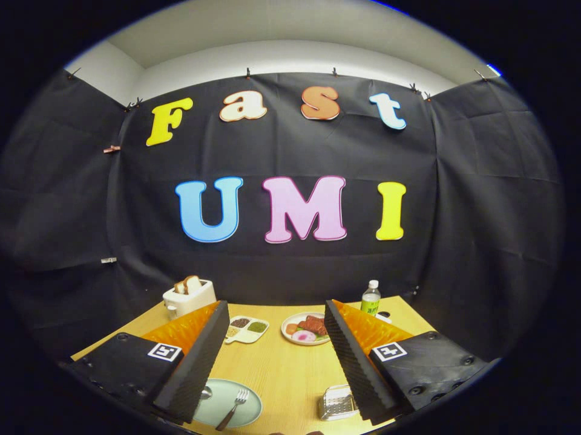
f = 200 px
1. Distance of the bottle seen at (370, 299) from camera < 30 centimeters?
no
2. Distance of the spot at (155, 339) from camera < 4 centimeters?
no
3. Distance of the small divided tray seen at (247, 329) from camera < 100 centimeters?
yes
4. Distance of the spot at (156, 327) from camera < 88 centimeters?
yes
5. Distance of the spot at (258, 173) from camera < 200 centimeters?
yes
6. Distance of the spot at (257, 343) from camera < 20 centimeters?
no
